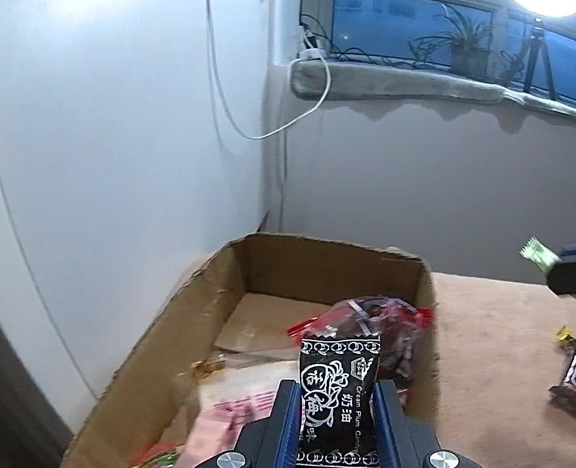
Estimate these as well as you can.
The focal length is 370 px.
nearest pick (the pink packet seen at column 236, row 408, the green packet seen at column 538, row 252): The green packet.
the black plum candy packet seen at column 339, row 408 camera depth: 11 cm.
the open cardboard box seen at column 248, row 258 z distance from camera: 33 cm.
excess range of the yellow-wrapped candy seen at column 570, row 340 relative to the red-wrapped bag seen at column 375, row 324: 5 cm.
distance between the pink packet seen at column 236, row 408 and the green packet seen at column 538, row 252: 19 cm.
range to the surface at column 218, row 23: 42 cm.
